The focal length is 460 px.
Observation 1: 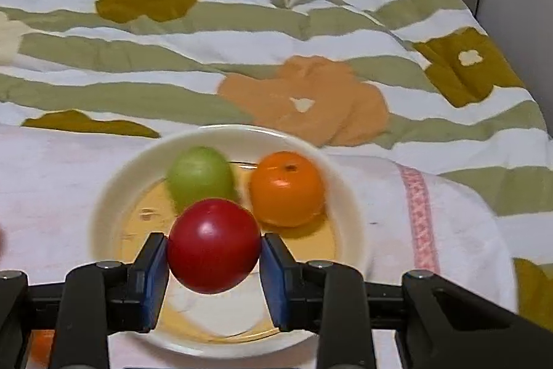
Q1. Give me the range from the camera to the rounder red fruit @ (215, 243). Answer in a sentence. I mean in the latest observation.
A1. The rounder red fruit @ (215, 243) appears at a camera distance of 0.131 metres.

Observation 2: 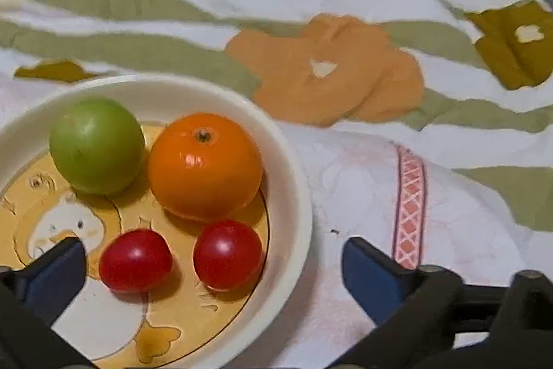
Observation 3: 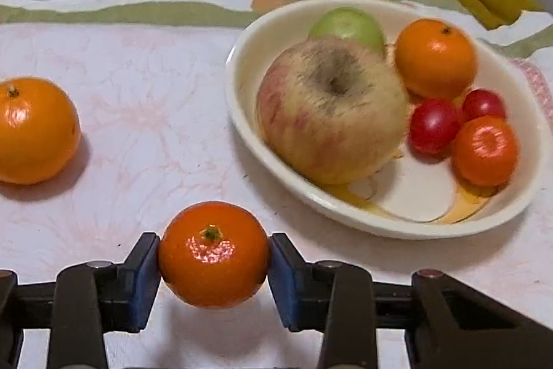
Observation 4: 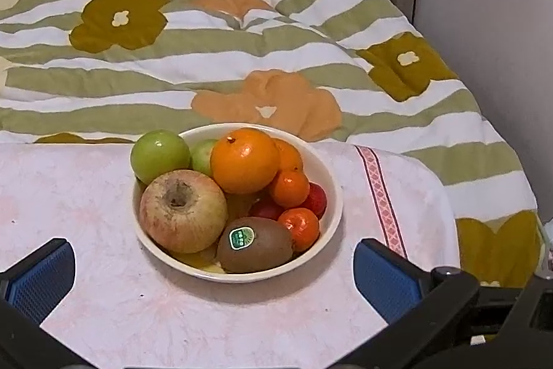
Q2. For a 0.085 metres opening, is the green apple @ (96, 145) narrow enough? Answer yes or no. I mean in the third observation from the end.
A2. yes

